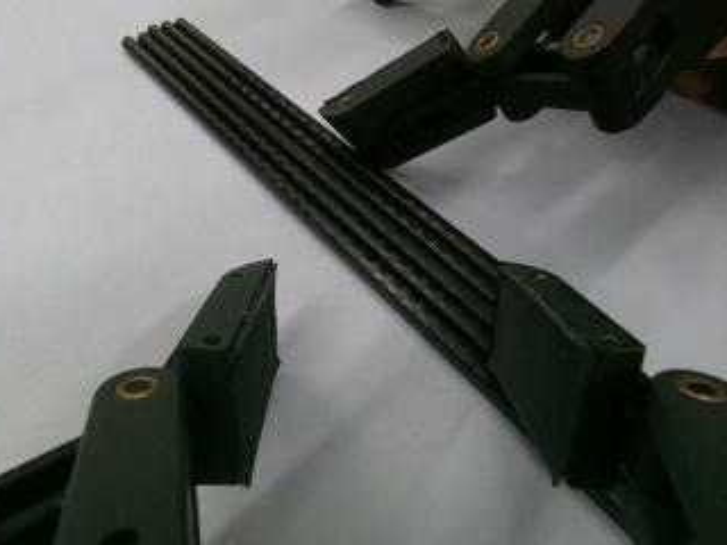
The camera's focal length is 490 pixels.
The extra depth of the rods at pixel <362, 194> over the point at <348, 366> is 2.2 centimeters.
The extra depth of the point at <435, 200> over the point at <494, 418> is 3.1 centimeters.
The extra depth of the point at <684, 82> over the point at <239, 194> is 3.4 centimeters.
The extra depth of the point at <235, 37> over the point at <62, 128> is 2.9 centimeters.
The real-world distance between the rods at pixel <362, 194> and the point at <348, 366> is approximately 4.8 centimeters.
